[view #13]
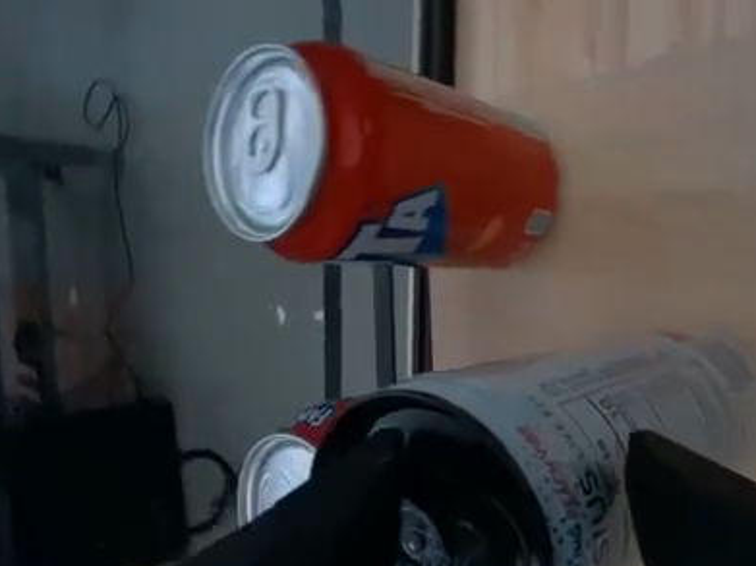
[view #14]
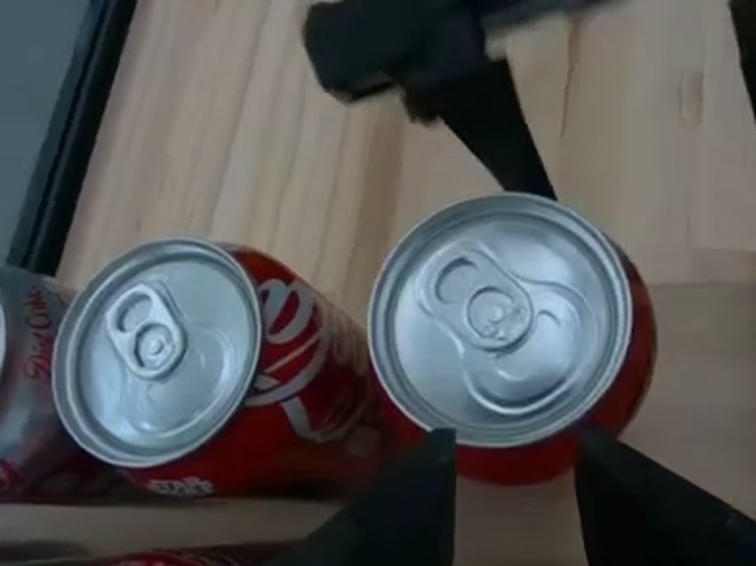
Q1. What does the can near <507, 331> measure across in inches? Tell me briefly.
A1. That'd be about 2.5 inches.

